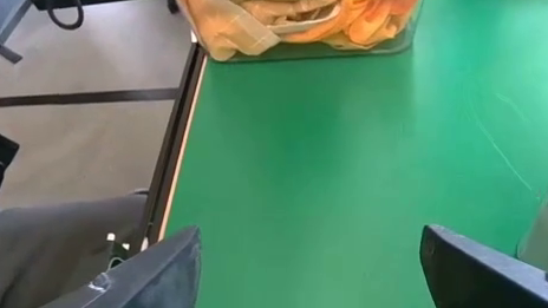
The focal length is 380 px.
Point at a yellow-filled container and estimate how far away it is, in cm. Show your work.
Pixel: (263, 13)
Endpoints: (186, 15), (417, 15)
Size in the image = 417 - 186 = 231 px
Real size ≈ 23.6 cm
Distance = focal length × real size / size in the image = 380 × 23.6 / 231 = 38.8 cm
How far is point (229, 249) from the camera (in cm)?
30.4
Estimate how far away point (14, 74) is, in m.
1.866
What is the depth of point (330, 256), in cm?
29.0
